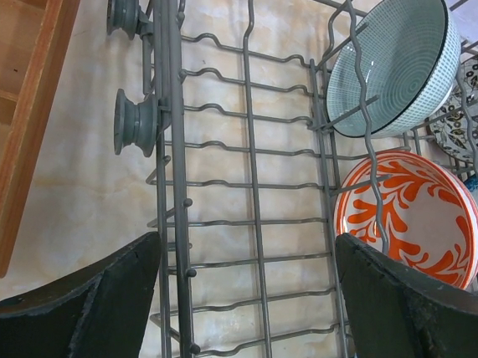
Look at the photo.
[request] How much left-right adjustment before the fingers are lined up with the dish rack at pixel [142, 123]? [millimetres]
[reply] Left: 48 mm
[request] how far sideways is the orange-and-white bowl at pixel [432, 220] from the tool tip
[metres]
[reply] Right: 0.137 m
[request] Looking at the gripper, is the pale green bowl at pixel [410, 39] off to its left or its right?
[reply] Right
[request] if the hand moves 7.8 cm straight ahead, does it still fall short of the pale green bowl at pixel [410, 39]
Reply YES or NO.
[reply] YES
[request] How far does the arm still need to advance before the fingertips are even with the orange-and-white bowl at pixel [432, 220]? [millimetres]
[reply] 64 mm
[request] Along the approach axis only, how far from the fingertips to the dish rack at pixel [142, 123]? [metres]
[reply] 0.039 m
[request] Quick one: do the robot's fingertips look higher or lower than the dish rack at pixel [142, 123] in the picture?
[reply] Lower
